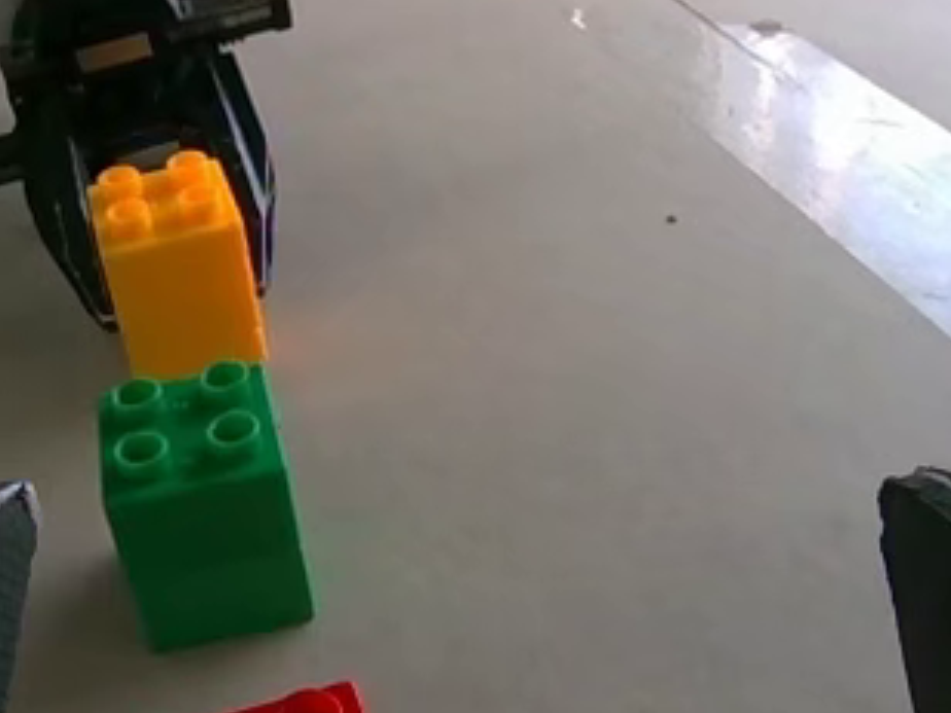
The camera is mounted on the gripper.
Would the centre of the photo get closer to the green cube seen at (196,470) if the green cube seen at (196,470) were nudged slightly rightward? yes
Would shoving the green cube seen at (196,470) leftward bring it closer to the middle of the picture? no
